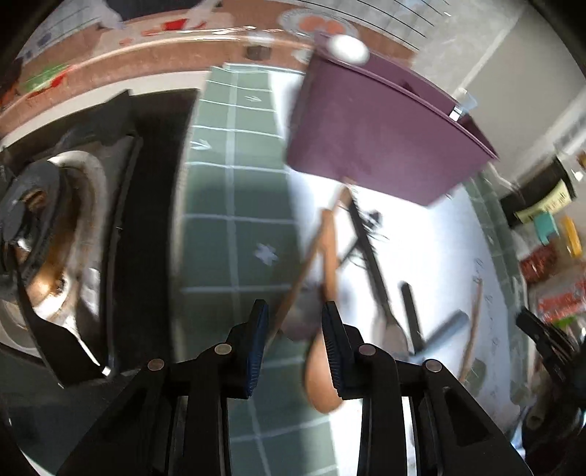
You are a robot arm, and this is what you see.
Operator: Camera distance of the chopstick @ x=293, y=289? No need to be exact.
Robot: 0.14 m
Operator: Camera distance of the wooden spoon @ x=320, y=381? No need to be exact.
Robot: 0.12 m
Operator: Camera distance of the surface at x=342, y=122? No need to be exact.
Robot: 0.13 m
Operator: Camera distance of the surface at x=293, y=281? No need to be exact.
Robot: 0.15 m
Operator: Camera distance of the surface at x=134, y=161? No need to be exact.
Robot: 0.14 m
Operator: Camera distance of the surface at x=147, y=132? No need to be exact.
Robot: 0.16 m
